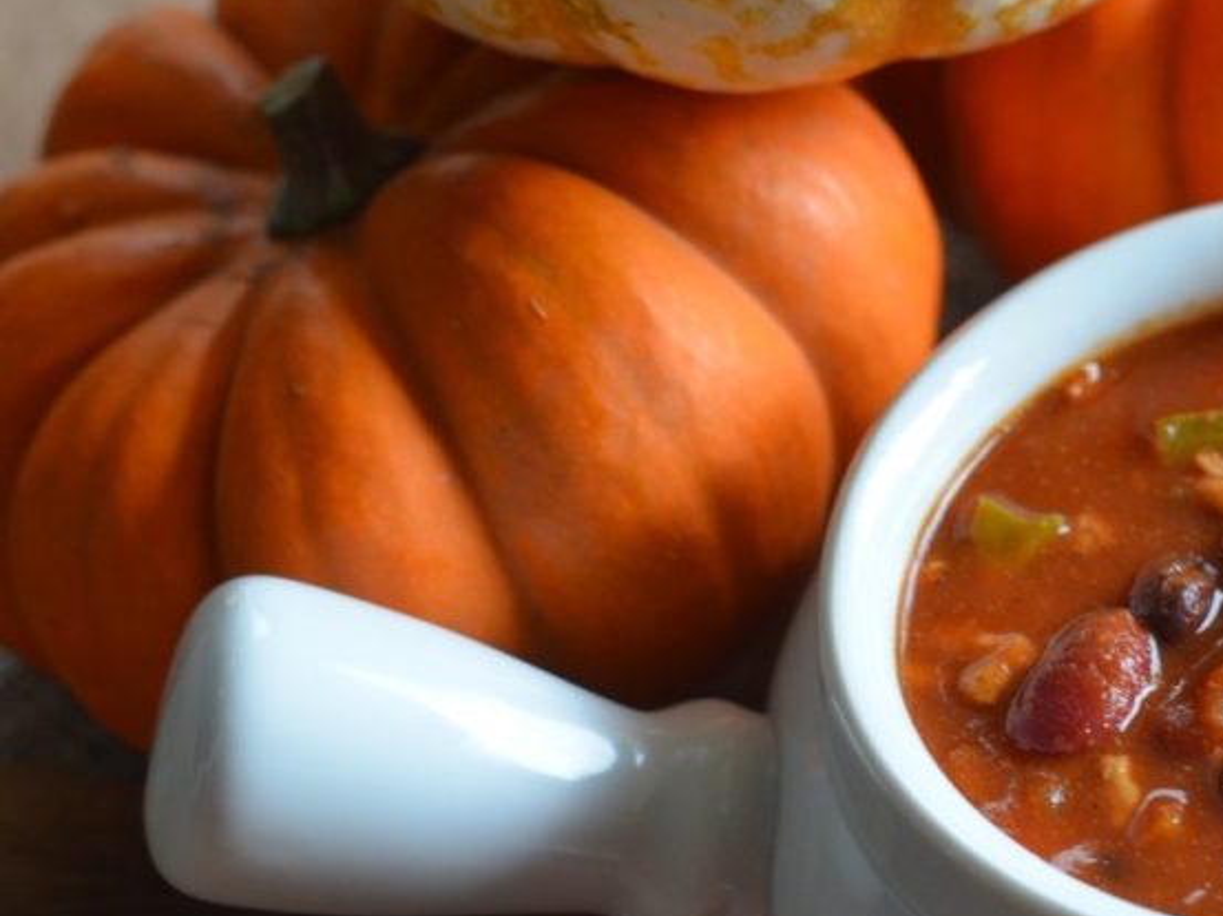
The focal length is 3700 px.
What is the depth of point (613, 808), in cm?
42.4
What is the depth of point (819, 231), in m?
0.483
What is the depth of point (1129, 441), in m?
0.448
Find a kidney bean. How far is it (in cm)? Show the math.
Location: (1084, 684)
Edge pixels: (1022, 748), (1142, 627)
Apparent size = √((1142 − 1022)² + (748 − 627)²) = 170 px
True size ≈ 1.9 cm
Distance from the camera = focal length × true size ÷ apparent size = 3700 × 1.9 ÷ 170 = 41.4 cm
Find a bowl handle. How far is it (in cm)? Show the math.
Location: (447, 779)
Edge pixels: (160, 722), (770, 850)
Apparent size = √((770 − 160)² + (850 − 722)²) = 623 px
True size ≈ 7.0 cm
Distance from the camera = focal length × true size ÷ apparent size = 3700 × 7.0 ÷ 623 = 41.6 cm
